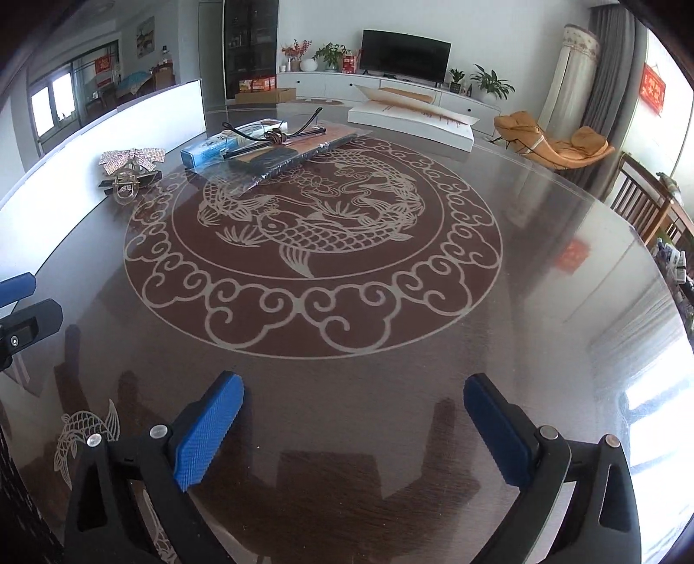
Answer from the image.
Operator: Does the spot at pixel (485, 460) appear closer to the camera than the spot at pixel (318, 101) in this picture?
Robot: yes
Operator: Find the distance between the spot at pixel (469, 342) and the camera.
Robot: 140mm
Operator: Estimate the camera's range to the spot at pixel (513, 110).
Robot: 1782mm
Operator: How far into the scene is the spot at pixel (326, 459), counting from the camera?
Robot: 99mm
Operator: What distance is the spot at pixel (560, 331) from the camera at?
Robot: 150mm
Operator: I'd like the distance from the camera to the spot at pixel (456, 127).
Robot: 358mm
